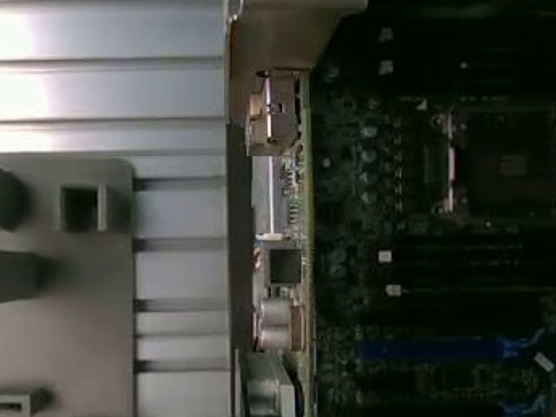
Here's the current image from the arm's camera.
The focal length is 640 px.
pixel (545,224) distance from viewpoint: 414 mm
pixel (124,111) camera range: 418 mm
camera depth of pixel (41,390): 390 mm
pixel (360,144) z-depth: 409 mm
